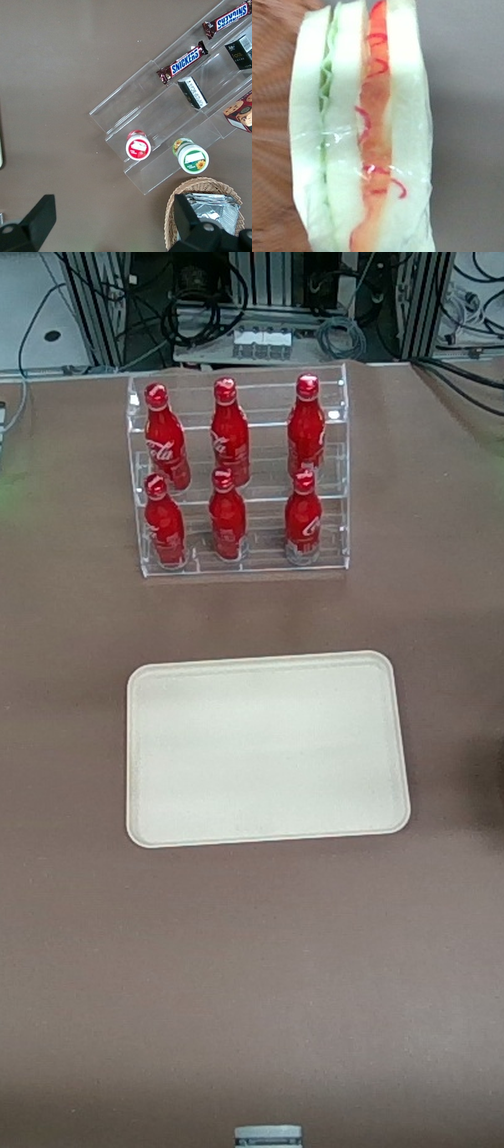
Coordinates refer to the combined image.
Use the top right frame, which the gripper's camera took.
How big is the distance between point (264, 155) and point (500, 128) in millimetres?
201

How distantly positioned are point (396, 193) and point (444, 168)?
253 millimetres

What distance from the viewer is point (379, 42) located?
16.5cm

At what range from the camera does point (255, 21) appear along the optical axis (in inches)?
13.80

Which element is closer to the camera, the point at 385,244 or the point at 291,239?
the point at 385,244

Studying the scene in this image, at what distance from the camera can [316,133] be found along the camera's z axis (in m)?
0.151

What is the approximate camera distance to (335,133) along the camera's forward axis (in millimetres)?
149

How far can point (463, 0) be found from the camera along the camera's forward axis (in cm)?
35.1

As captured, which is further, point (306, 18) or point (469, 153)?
point (469, 153)

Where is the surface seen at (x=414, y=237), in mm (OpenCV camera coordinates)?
(11, 34, 134)

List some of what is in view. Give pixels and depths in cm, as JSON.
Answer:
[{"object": "sandwich", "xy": [363, 136], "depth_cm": 14.7}]

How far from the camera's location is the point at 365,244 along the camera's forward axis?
0.426ft

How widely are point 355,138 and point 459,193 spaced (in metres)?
0.260

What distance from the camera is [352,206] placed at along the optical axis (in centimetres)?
13.7

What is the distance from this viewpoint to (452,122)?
37.4cm

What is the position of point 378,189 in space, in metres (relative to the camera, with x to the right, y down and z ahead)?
(0.000, 0.020, 0.138)

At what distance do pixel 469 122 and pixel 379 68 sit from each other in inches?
9.02

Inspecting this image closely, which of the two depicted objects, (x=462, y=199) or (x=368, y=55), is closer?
(x=368, y=55)
